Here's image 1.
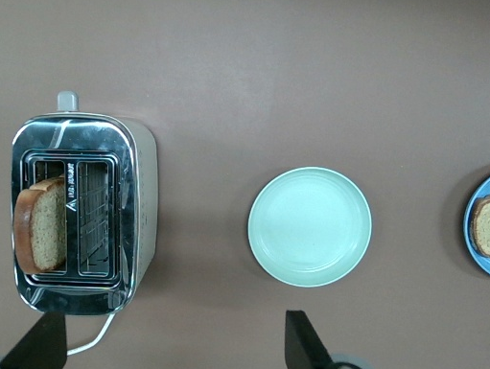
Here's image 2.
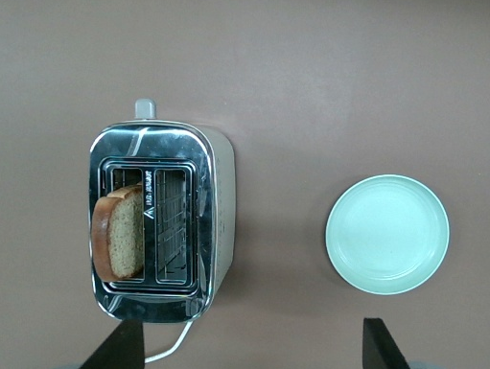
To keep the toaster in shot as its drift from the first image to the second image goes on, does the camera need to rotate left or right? right
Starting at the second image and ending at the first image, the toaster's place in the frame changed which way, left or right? left
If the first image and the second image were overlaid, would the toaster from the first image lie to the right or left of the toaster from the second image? left
